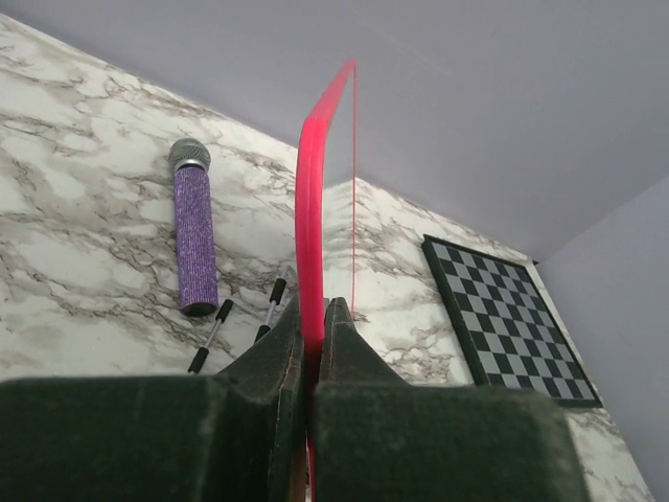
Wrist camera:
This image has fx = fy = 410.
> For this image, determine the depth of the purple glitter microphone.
49.2 cm
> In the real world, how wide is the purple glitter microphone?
3.9 cm
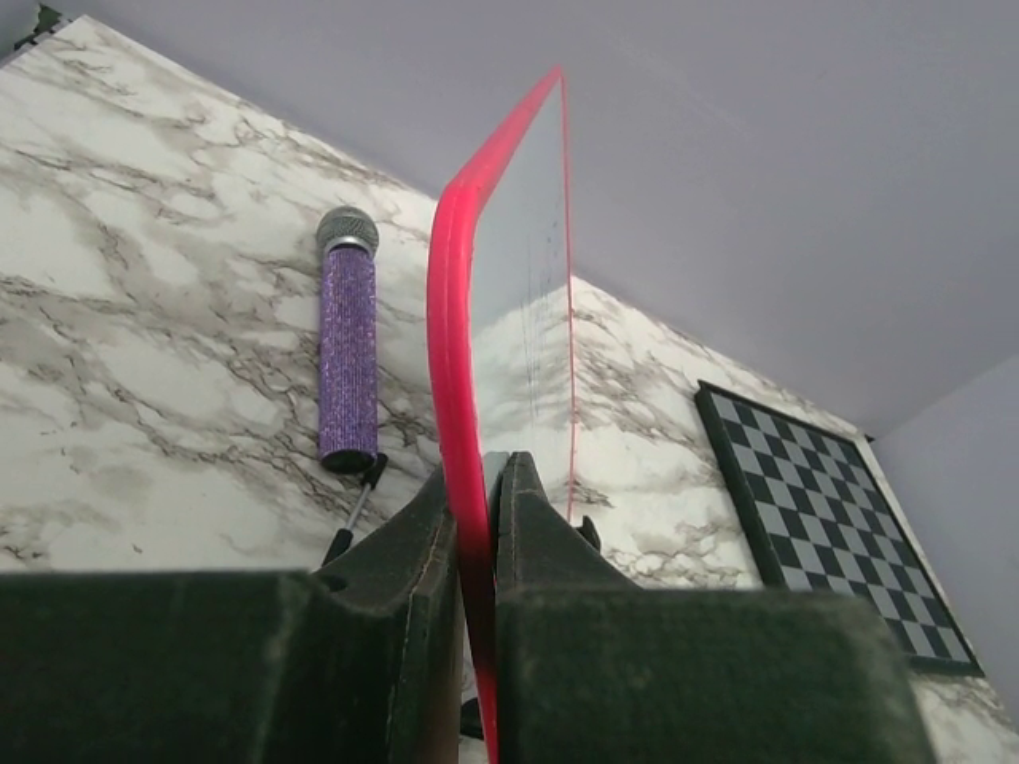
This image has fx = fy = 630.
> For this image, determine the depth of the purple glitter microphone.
49.3 cm
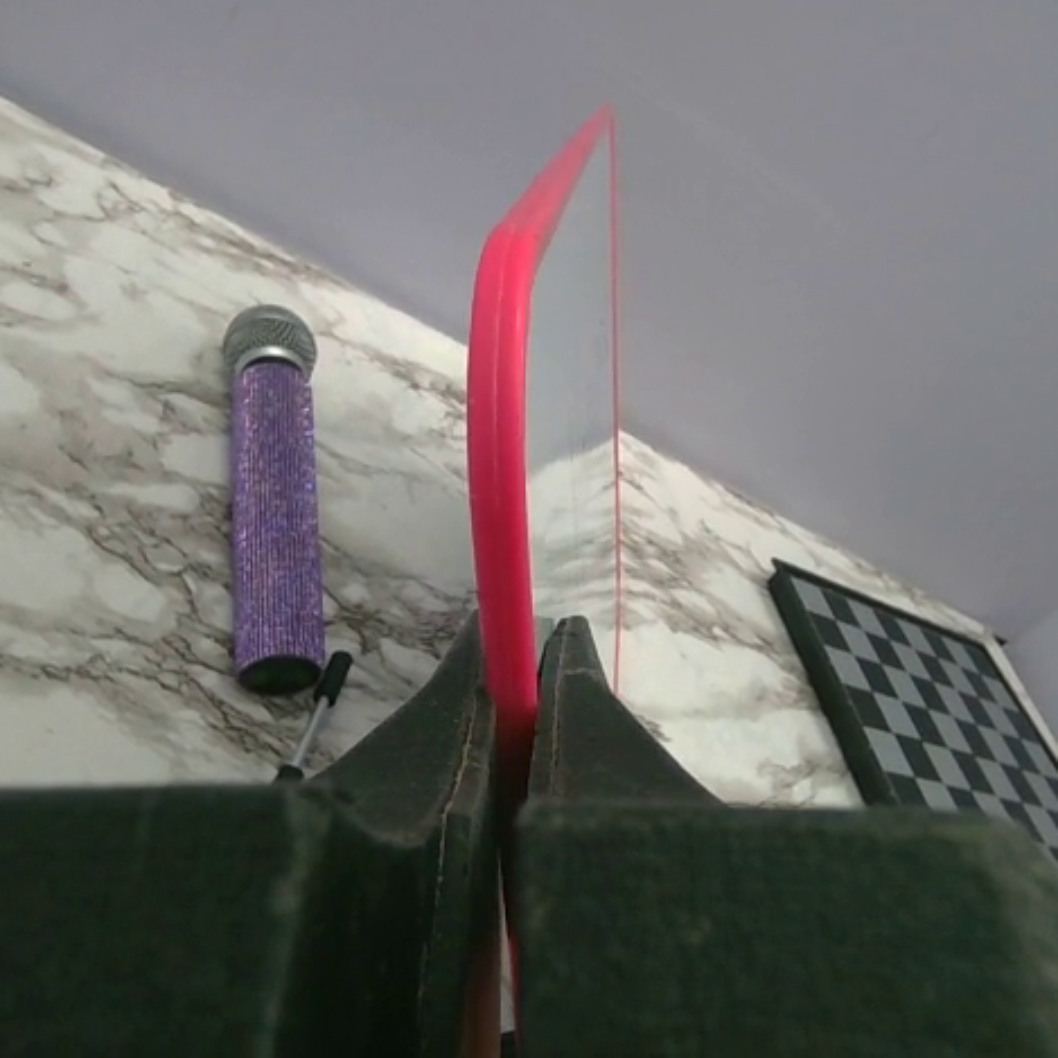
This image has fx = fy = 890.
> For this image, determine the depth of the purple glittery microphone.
47.0 cm
